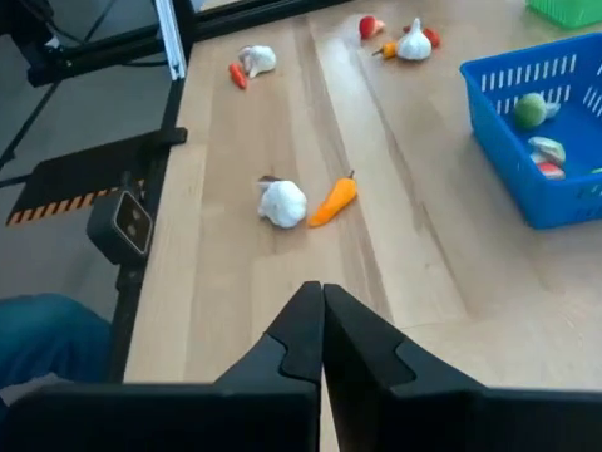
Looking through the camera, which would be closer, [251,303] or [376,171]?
[251,303]

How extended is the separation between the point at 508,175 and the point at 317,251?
0.488 ft

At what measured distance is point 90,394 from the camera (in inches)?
1.35

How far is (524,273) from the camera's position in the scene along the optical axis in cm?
26.5

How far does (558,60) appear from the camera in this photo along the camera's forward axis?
0.34 metres

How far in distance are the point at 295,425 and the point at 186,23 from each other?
2.219 ft

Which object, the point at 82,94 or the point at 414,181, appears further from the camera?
the point at 82,94

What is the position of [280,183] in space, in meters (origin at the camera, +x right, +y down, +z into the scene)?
(-0.017, -0.033, 0.323)

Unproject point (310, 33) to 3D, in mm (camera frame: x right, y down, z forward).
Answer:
(13, -270, 574)

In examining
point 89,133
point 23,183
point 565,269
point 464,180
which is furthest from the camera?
point 89,133

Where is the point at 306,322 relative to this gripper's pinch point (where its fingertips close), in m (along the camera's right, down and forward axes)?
(-0.006, -0.001, -0.030)

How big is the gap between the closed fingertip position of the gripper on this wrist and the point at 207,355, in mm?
187

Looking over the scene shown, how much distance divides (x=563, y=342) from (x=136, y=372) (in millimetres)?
264

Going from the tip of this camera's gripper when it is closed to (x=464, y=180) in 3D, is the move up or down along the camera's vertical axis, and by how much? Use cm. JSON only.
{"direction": "up", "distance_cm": 5.6}

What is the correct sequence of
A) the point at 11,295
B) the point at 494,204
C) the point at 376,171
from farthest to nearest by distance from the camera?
the point at 11,295 → the point at 376,171 → the point at 494,204

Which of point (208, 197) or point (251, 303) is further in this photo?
point (208, 197)

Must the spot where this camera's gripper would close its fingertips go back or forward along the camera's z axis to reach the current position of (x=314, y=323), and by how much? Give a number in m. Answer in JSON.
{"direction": "back", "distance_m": 0.030}

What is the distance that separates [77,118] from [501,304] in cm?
260.9

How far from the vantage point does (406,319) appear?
0.26 metres

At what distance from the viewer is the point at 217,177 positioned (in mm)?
396

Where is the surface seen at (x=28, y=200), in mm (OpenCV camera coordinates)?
(-1291, -122, 1874)

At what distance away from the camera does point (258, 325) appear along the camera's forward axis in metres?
0.28

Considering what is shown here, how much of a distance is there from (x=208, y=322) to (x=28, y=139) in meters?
2.56

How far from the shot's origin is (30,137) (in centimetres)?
229.8

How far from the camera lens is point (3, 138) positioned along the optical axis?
2.36 meters

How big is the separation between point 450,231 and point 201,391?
0.29m

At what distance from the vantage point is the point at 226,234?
0.34 metres
